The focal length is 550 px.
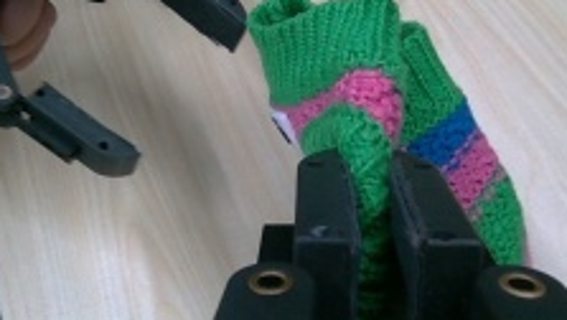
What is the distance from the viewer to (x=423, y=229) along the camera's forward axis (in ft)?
0.243

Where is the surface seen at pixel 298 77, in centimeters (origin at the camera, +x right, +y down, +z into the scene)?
(0.4, -2.0, 13.2)

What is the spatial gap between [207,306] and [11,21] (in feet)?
0.481

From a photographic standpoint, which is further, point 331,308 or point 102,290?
point 102,290

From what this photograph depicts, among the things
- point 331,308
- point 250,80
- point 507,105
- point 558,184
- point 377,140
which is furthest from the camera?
point 250,80

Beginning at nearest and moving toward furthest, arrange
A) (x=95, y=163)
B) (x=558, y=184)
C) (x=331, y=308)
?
(x=331, y=308), (x=95, y=163), (x=558, y=184)

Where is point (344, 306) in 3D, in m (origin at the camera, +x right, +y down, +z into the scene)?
(0.008, 0.020, 0.074)

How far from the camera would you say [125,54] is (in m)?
0.335

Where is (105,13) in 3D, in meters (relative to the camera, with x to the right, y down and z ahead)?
(-0.113, -0.093, 0.355)

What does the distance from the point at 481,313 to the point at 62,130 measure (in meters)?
0.161

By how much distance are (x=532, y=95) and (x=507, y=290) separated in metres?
0.247

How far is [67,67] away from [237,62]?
104 mm

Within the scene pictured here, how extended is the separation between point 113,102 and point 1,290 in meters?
0.113

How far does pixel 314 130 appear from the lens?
12.3cm

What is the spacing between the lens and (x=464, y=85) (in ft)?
0.959

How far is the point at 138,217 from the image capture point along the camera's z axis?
27.7 centimetres

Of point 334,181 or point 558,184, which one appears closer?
point 334,181

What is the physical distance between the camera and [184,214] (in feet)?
0.901

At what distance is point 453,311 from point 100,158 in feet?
0.482

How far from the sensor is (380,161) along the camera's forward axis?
0.100m

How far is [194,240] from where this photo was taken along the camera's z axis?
0.267 m

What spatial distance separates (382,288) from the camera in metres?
0.089
